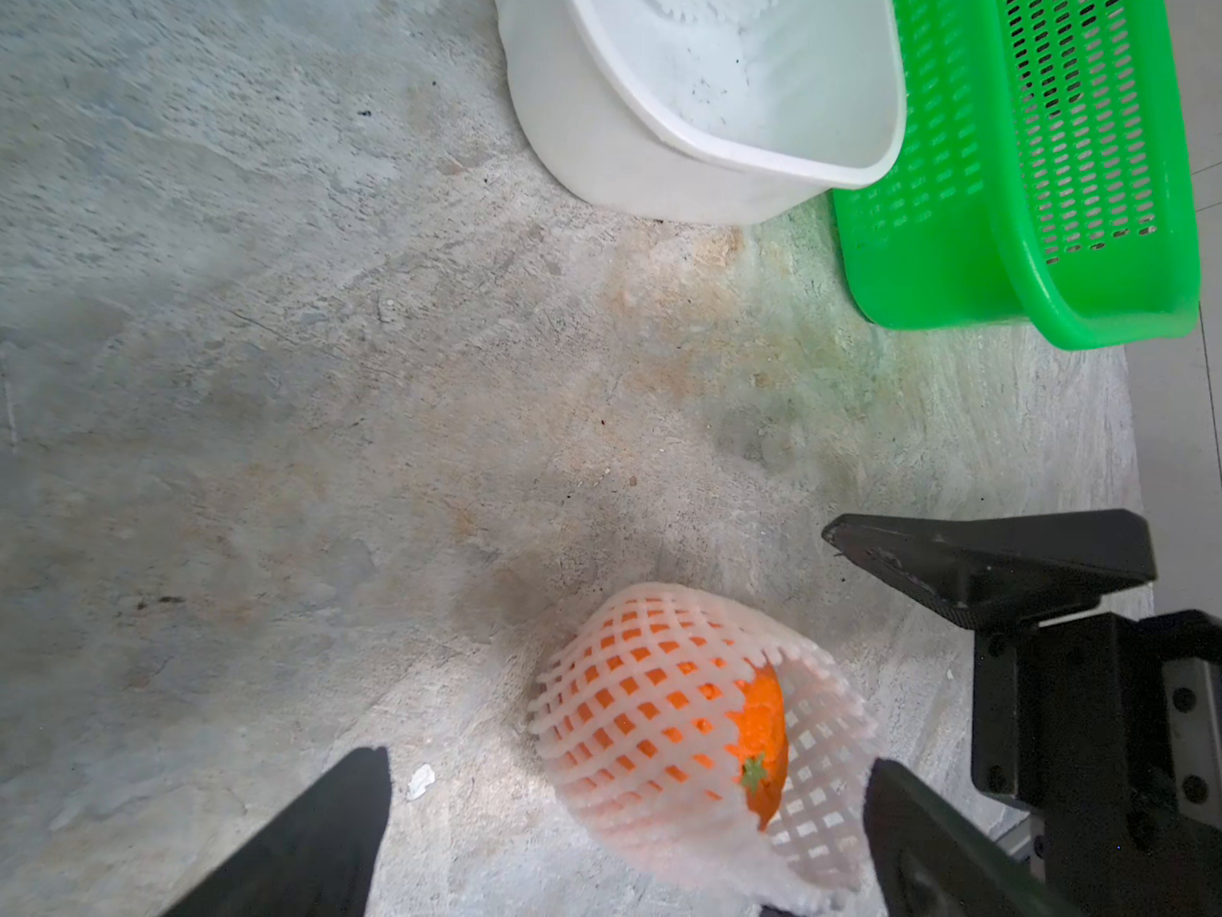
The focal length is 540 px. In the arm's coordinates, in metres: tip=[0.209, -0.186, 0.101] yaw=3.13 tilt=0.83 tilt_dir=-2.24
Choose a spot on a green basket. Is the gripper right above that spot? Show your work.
Green basket: at (1001, 215)
Where the gripper would land: (475, 670)
Gap right in the picture ≈ 0.160 m
Gap up in the picture ≈ 0.150 m
Picture right, in the arm's axes = (cos(yaw), sin(yaw)) = (cos(3.13), sin(3.13)) = (-1.000, 0.012)
Picture up, in the arm's axes = (-sin(yaw), cos(yaw)) = (-0.012, -1.000)
Move = gap right × picture right + gap up × picture up = 0.160 × (-1.000, 0.012) + 0.150 × (-0.012, -1.000) = (-0.162, -0.148) m
Goal = tip + move = (0.209, -0.186) + (-0.162, -0.148) = (0.047, -0.334) m
Distance to move = √((-0.162)² + (-0.148)²) = 0.219 m
Lined up (within 0.02 m)? 0.219 ≥ 0.02, so no
